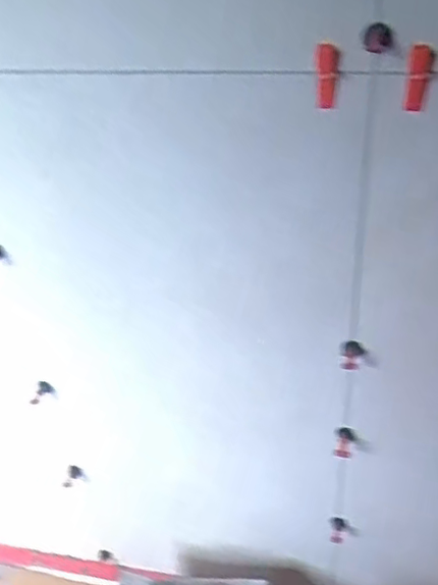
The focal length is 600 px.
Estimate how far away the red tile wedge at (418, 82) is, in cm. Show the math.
Endpoints: (425, 44), (410, 112)
Actual span ≈ 7.1 cm
Apparent span = √((425 - 410)² + (112 - 44)²) = 70 px
Depth = focal length · actual span / apparent span = 600 · 7.1 / 70 = 60.9 cm
